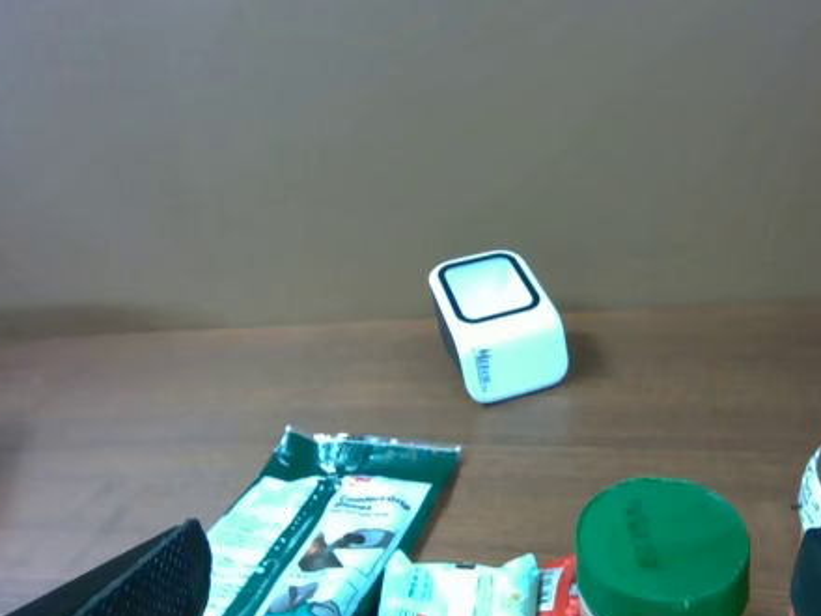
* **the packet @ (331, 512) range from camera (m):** 0.376
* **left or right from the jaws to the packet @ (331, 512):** left
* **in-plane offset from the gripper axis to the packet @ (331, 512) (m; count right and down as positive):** -0.108, 0.186
